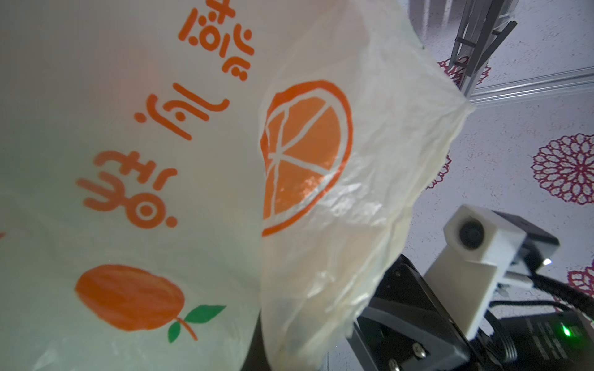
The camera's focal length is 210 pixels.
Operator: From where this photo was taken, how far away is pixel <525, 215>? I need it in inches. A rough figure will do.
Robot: About 22 in
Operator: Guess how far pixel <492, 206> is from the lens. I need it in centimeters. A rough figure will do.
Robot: About 60 cm
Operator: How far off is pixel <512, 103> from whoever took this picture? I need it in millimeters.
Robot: About 612 mm
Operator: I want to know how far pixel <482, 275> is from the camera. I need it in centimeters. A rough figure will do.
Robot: About 13 cm
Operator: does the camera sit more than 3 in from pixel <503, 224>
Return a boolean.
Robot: True
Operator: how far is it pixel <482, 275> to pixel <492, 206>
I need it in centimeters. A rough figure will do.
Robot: About 68 cm
